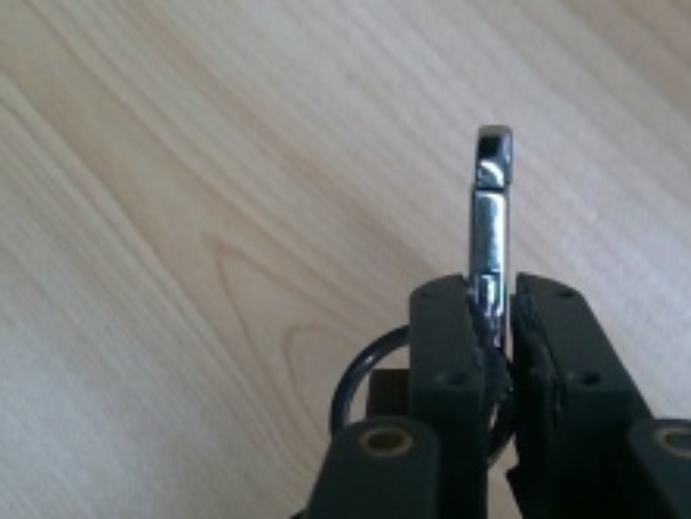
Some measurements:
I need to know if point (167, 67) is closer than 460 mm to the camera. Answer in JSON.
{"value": true}

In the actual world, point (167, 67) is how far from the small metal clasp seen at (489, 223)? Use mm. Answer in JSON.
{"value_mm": 125}

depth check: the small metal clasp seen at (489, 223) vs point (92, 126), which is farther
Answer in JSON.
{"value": "point (92, 126)"}

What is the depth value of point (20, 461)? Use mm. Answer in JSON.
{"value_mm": 177}

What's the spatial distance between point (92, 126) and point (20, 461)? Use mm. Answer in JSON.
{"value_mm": 88}

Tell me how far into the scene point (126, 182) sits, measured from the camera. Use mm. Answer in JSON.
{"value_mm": 187}

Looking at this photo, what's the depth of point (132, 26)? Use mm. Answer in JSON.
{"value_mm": 195}

